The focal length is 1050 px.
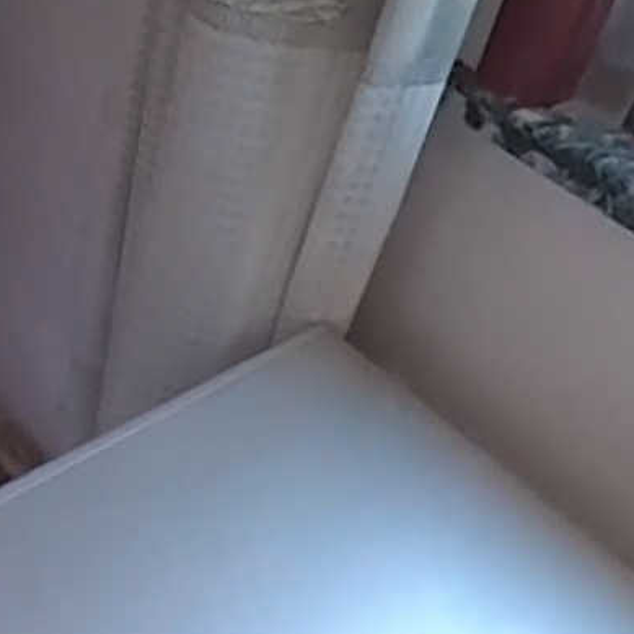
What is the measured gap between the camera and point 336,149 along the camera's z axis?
2.835 feet

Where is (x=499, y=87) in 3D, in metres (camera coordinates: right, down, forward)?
(0.156, -0.197, 0.905)

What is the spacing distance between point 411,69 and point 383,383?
321mm

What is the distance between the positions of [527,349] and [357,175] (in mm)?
224

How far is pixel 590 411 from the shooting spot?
944 mm

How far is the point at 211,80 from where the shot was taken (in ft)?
2.811

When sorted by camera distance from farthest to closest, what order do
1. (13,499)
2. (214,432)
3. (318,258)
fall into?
1. (318,258)
2. (214,432)
3. (13,499)

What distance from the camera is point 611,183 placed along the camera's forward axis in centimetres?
84.8

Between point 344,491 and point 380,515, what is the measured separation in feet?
0.143

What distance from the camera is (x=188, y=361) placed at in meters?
1.053

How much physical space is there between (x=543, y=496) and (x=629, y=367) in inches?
5.83

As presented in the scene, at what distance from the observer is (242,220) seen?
938mm

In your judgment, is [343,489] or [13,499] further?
[343,489]

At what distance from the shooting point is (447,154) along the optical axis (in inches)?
36.17

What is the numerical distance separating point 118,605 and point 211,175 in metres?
0.369

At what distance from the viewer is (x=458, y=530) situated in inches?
38.00

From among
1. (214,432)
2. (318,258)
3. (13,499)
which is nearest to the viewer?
(13,499)

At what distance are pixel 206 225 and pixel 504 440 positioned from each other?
1.113 feet

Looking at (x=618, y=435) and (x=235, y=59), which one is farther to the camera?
(x=618, y=435)

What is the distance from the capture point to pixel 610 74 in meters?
0.878

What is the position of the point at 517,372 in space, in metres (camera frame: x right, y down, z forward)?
(0.182, 0.050, 0.965)

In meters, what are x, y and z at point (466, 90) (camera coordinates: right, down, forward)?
(0.130, -0.197, 0.915)
